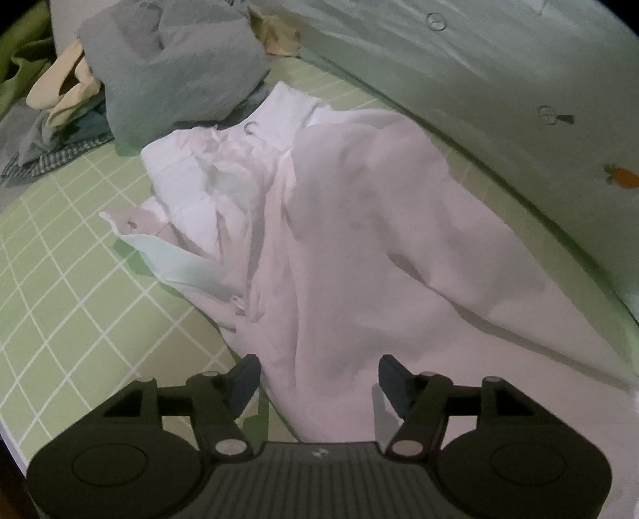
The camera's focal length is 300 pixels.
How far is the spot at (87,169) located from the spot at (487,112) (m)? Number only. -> 0.511
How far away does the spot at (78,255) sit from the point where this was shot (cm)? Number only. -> 19.7
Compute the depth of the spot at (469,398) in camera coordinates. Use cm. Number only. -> 8.3
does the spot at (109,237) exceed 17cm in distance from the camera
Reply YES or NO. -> YES
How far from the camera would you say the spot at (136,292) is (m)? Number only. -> 0.196
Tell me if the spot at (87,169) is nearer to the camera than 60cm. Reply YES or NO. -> YES
